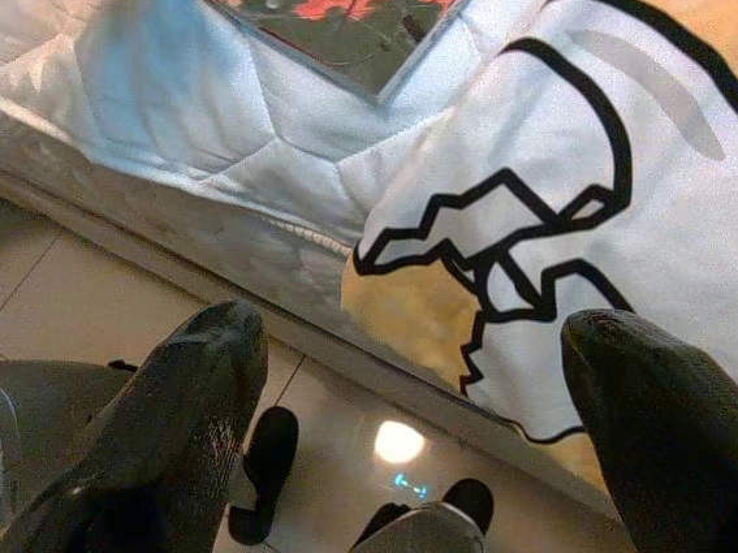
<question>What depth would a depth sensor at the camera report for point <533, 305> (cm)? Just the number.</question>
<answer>21</answer>
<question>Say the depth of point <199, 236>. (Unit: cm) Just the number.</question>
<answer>42</answer>
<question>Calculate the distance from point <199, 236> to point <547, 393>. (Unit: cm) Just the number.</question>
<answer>29</answer>
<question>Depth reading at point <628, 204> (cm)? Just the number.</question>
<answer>19</answer>
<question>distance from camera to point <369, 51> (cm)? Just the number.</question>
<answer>23</answer>
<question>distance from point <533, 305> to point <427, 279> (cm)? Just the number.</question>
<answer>5</answer>
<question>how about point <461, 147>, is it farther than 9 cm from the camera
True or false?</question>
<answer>true</answer>
